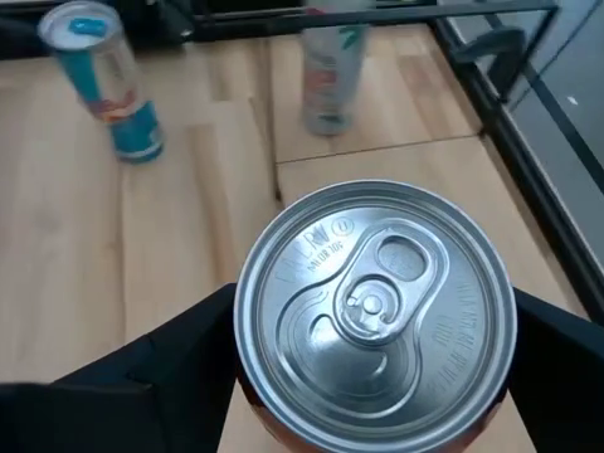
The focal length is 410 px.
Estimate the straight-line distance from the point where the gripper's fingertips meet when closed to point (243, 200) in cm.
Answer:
30.1

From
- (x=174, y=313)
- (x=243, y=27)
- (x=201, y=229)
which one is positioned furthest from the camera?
(x=243, y=27)

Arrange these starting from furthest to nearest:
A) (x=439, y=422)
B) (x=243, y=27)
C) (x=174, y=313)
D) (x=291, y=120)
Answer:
(x=243, y=27), (x=291, y=120), (x=174, y=313), (x=439, y=422)

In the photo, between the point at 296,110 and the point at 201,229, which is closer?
the point at 201,229

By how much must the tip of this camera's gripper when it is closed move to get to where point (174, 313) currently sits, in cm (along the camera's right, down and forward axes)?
(-12.3, 5.2, 23.3)

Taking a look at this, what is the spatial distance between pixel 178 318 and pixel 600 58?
2.439m

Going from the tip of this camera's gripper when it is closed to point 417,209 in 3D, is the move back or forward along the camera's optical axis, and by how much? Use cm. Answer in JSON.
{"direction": "back", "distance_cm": 2.2}

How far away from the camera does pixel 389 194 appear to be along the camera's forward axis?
8.8 cm

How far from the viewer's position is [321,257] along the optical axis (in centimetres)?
8.3

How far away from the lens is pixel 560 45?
6.205 ft

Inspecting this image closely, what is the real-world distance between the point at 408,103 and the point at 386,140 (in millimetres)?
64

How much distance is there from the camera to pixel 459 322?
2.96 inches

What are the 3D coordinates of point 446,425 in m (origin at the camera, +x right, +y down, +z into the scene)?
(0.025, 0.035, 0.068)

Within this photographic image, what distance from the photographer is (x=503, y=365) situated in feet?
0.235

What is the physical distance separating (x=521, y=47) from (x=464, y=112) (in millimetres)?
128

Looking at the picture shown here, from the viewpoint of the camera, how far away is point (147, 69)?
1.578ft

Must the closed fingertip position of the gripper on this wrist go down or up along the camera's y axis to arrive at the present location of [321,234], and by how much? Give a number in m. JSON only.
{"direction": "up", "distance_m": 0.017}

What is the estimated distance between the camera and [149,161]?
0.416m

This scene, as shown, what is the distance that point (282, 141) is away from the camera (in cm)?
43.4

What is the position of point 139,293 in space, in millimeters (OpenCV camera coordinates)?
(-135, 56, 349)

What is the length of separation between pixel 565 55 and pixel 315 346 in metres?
2.343

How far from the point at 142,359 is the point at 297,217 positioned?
39 mm

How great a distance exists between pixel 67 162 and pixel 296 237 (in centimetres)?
40.4

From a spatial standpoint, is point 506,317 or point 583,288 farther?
point 583,288

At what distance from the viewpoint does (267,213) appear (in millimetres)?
389

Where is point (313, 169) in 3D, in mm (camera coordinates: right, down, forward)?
(11, -50, 358)

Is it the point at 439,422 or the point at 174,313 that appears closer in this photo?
the point at 439,422
